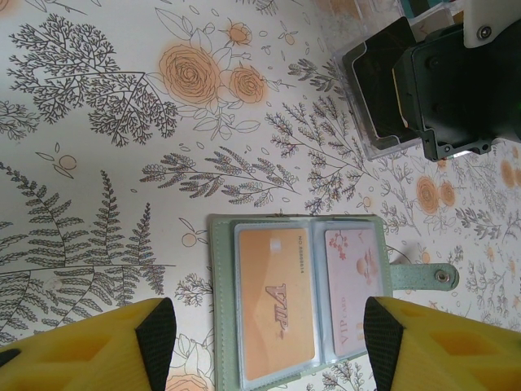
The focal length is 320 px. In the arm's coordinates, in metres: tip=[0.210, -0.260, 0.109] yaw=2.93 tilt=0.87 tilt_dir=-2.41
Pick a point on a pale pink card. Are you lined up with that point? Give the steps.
Pale pink card: at (352, 248)
Where the gripper would land if it went straight down: (168, 292)
Error right in the picture ≈ 0.136 m
Error up in the picture ≈ 0.025 m
Picture right, in the arm's axes = (cos(yaw), sin(yaw)) = (cos(2.93), sin(2.93)) = (-0.978, 0.210)
Picture up, in the arm's axes = (-sin(yaw), cos(yaw)) = (-0.210, -0.978)
Move = error right × picture right + error up × picture up = 0.136 × (-0.978, 0.210) + 0.025 × (-0.210, -0.978) = (-0.138, 0.004) m
New position = tip + move = (0.210, -0.260) + (-0.138, 0.004) = (0.072, -0.256) m
Distance to move = √((-0.138)² + 0.004²) = 0.138 m
Lined up (within 0.02 m)? 0.138 ≥ 0.02, so no
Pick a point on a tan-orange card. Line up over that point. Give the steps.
Tan-orange card: at (273, 256)
Where the gripper would land if it went straight down: (168, 292)
Error right in the picture ≈ 0.064 m
Error up in the picture ≈ 0.020 m
Picture right, in the arm's axes = (cos(yaw), sin(yaw)) = (cos(2.93), sin(2.93)) = (-0.978, 0.210)
Picture up, in the arm's axes = (-sin(yaw), cos(yaw)) = (-0.210, -0.978)
Move = error right × picture right + error up × picture up = 0.064 × (-0.978, 0.210) + 0.020 × (-0.210, -0.978) = (-0.067, -0.006) m
New position = tip + move = (0.210, -0.260) + (-0.067, -0.006) = (0.143, -0.266) m
Distance to move = √((-0.067)² + (-0.006)²) = 0.067 m
Lined up before the move (within 0.02 m)? 0.067 ≥ 0.02, so no
